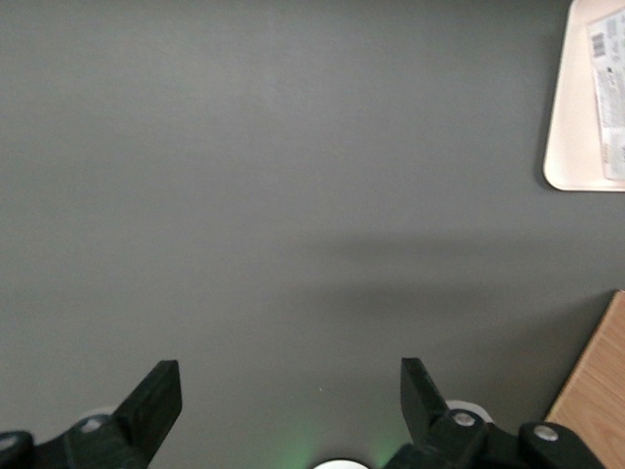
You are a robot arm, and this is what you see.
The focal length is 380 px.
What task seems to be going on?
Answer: Unclear; the gripper isn't visibly holding anything.
Tell me the distance from the viewpoint to the tray located at (x=571, y=147). Measure in centimeters. Format: JSON
Answer: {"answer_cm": 53.8}
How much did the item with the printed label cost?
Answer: The photo can't tell.
depth of pixel (x=256, y=270)
Measure in centimeters. Format: JSON
Answer: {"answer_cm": 59.4}
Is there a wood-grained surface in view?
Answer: Yes, at the right edge.
